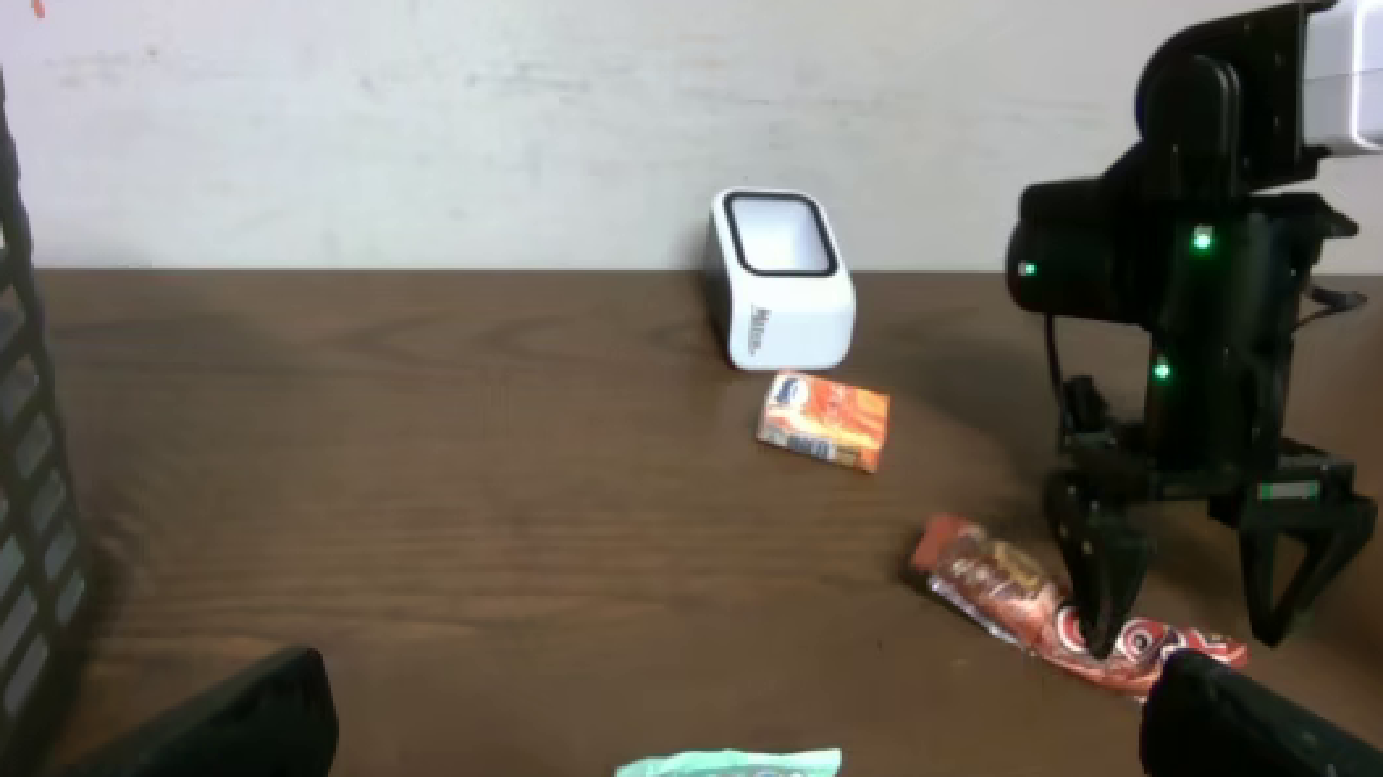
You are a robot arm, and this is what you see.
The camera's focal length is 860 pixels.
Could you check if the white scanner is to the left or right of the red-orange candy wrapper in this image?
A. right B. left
B. left
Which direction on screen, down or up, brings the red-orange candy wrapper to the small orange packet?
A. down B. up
B. up
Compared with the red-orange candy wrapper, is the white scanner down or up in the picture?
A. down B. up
B. up
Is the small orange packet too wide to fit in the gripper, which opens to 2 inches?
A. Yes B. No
A. Yes
